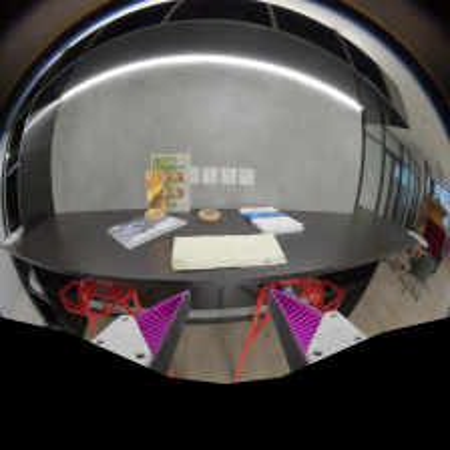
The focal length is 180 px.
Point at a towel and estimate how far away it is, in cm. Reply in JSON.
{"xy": [250, 250], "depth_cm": 56.5}
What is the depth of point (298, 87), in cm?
78.2
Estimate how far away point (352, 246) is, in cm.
63.9
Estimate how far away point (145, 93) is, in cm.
69.8
